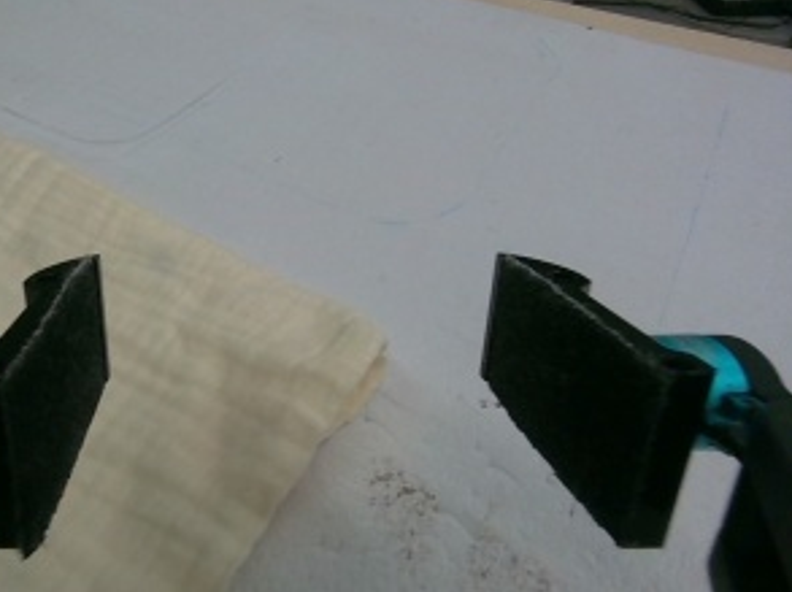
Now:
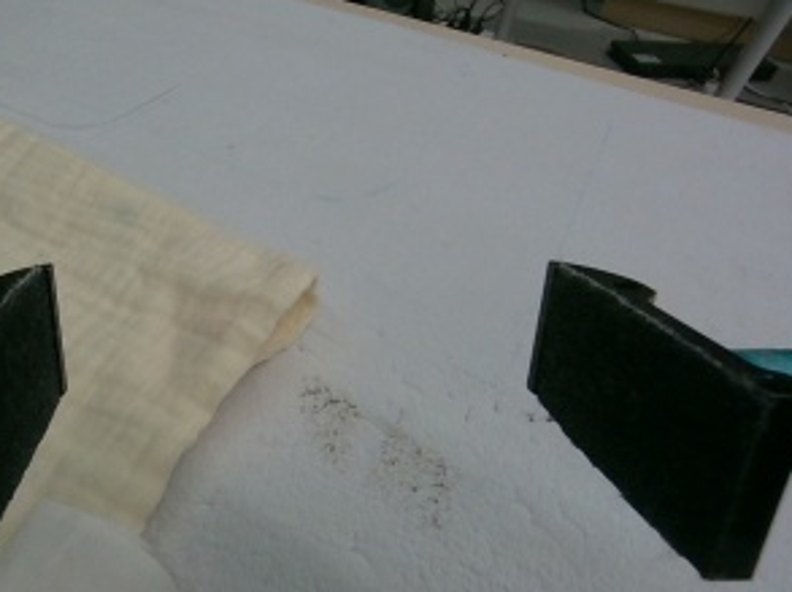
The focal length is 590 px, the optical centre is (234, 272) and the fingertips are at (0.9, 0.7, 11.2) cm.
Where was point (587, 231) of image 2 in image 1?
[707, 254]
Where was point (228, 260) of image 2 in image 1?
[281, 321]
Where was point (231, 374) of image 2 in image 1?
[288, 472]
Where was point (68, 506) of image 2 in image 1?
out of view
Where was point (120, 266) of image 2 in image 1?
[157, 325]
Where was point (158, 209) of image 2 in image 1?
[198, 253]
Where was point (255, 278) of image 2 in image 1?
[313, 347]
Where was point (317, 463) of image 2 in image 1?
[392, 575]
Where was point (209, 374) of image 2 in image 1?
[263, 469]
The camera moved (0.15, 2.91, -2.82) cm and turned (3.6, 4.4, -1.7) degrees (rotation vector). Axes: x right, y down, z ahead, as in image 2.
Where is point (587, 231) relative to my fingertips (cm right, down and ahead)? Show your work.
Match in image 1: (707, 254)
Lens distortion: small
Without the rotation = (707, 254) rotated by (-3.6, -4.4, 1.7) degrees = (637, 304)
Disparity in y = 304 - 231 = 73 px
Pixels from centre = 304 - 272 = 32 px
Depth = (focal length · move down - pixels from centre · move ahead) / disparity = (590 · 2.91 - 32 · (-2.82)) / 73 = (1716.9 - (-90.24)) / 73 = 1807.14 / 73 = 24.8 cm
Right of the camera ≈ 15.0 cm
Down from the camera ≈ -1.7 cm
From the fingertips = (right, down, depth) - fingertips = (15.0, -1.7, 24.8) - (0.9, 0.7, 11.2) = (14.1, -2.4, 13.6) cm
Between the fingers? no
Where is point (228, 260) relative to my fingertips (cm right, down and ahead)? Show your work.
Match in image 1: (281, 321)
Lens distortion: small
Without the rotation = (281, 321) rotated by (-3.6, -4.4, 1.7) degrees = (234, 359)
Disparity in y = 359 - 260 = 99 px
Pixels from centre = 359 - 272 = 87 px
Depth = (focal length · move down - pixels from centre · move ahead) / disparity = (590 · 2.91 - 87 · (-2.82)) / 99 = (1716.9 - (-245.34)) / 99 = 1962.24 / 99 = 19.8 cm
Right of the camera = (x - centre x) · depth / focal length = (228 - 234) · 19.8 / 590 = -0.2 cm
Down from the camera = (y - centre y) · depth / focal length = (260 - 272) · 19.8 / 590 = -0.4 cm
From the fingertips = (right, down, depth) - fingertips = (-0.2, -0.4, 19.8) - (0.9, 0.7, 11.2) = (-1.1, -1.1, 8.6) cm
Between the fingers? no
